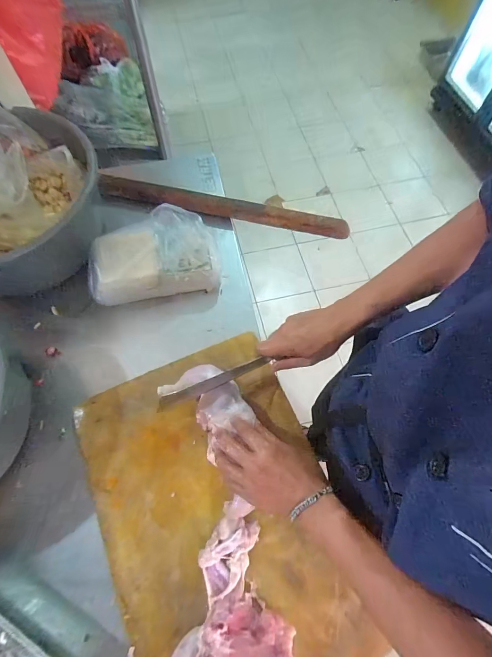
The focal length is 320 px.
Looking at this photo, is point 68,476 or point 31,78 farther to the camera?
point 31,78

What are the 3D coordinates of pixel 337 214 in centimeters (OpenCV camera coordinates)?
(54.6, -67.5, 190.7)

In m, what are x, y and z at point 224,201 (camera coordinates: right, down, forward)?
(-0.046, -0.273, 0.688)

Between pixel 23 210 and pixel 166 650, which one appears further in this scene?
pixel 23 210

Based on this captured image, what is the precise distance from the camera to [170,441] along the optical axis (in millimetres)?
507

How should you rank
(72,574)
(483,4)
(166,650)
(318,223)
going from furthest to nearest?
(483,4) → (318,223) → (72,574) → (166,650)

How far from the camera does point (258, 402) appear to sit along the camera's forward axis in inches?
21.33

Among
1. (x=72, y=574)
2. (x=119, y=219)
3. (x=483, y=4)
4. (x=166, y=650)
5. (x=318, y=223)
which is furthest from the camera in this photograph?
(x=483, y=4)

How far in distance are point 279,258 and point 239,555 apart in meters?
1.473

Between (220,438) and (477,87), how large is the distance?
8.415 feet

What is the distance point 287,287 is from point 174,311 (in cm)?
108.1

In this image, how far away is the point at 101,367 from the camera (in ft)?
1.846

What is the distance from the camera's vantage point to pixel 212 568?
0.424 m

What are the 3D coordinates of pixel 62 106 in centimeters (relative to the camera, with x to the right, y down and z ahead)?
(-55.9, -67.5, 97.5)

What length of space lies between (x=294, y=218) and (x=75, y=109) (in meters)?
0.849

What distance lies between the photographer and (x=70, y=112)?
99.7 centimetres

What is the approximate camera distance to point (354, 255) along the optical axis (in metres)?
1.796

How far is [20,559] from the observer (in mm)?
439

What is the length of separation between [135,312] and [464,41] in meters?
2.473

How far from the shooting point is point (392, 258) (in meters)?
1.794

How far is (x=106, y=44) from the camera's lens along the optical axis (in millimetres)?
1255

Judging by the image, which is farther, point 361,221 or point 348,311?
point 361,221

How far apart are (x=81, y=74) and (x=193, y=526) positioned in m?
1.392
